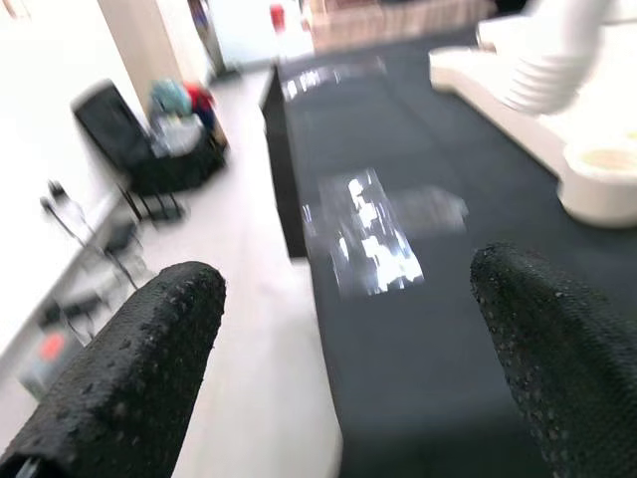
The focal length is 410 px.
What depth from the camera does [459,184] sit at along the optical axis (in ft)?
1.104

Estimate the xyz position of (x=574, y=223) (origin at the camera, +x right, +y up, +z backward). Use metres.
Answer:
(0.173, 0.011, -0.273)

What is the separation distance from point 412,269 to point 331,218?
0.287 feet

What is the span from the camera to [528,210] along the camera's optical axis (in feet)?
0.965

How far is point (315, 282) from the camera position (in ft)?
0.889

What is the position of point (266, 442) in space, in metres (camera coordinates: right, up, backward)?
(-0.120, -0.442, -0.875)

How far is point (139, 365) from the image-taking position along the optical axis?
6.2 cm

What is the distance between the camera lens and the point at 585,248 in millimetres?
253

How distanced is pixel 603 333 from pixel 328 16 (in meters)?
1.393

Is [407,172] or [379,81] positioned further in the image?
[379,81]

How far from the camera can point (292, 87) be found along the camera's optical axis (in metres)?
0.638

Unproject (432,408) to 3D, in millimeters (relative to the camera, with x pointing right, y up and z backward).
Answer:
(52, -79, -187)

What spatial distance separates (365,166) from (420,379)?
23.5 centimetres

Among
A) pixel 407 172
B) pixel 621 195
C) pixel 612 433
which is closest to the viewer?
pixel 612 433

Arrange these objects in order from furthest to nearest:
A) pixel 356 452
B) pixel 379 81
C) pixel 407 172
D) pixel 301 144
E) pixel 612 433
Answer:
pixel 379 81 → pixel 301 144 → pixel 407 172 → pixel 356 452 → pixel 612 433

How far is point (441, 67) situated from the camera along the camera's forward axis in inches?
20.22

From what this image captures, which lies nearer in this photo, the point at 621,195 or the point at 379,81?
the point at 621,195

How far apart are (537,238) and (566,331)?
0.227 m

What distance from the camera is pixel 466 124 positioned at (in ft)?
1.406

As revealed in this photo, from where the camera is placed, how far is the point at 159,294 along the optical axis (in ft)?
0.253

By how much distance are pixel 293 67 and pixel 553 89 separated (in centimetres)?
63.2

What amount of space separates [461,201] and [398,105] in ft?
0.765

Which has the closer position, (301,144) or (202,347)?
(202,347)
